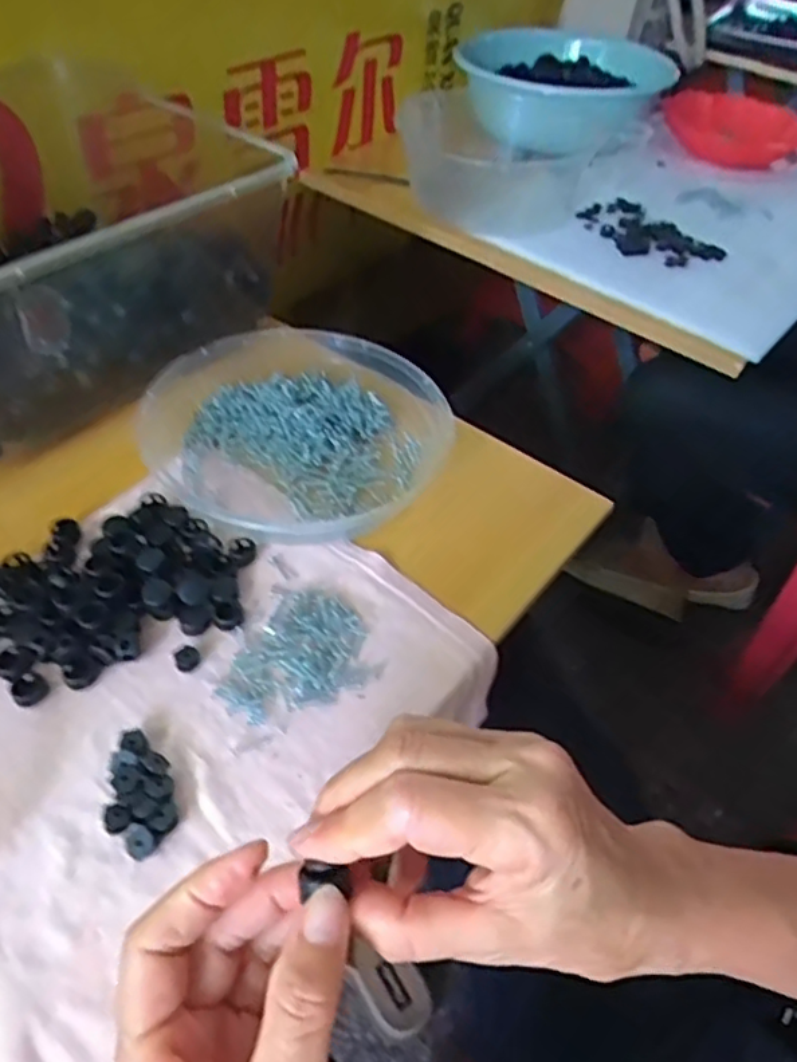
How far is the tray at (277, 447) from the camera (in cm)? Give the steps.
Edge pixels: (135, 433), (455, 433)
Actual span ≈ 22.5 cm
Span in pixels = 455 - 135 = 320 px
Focal length ≈ 760 px
Depth = focal length · actual span / span in pixels = 760 · 22.5 / 320 = 53.4 cm
